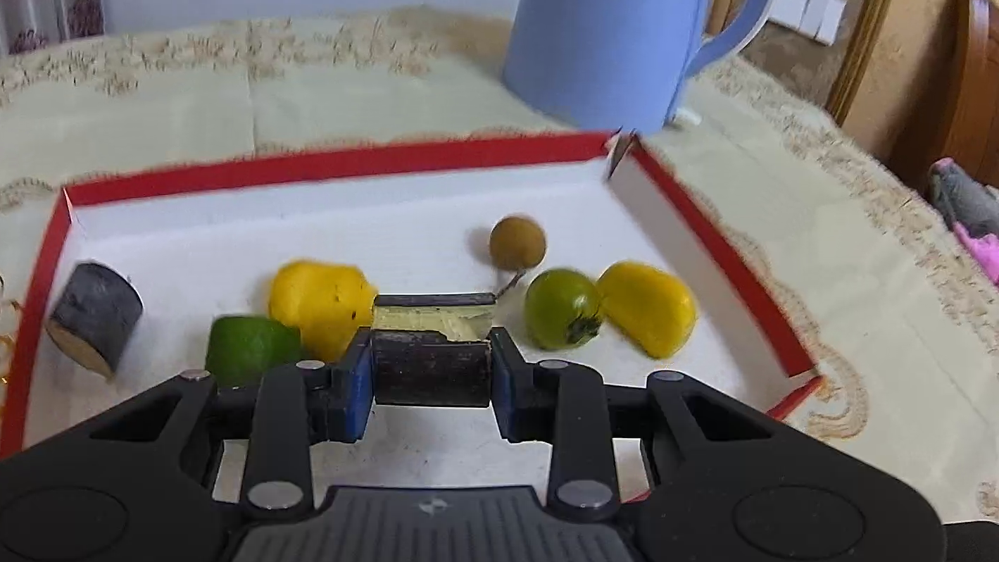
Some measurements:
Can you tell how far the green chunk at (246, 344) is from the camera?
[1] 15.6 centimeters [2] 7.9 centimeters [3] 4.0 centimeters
[1]
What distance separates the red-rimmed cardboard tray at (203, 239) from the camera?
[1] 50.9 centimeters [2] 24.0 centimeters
[2]
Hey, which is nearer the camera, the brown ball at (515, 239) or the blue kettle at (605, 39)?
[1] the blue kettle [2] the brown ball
[2]
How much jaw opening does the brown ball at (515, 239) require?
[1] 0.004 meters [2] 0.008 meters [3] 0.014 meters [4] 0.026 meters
[4]
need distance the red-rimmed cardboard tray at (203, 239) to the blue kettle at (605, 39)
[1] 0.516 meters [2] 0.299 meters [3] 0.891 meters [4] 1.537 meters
[2]
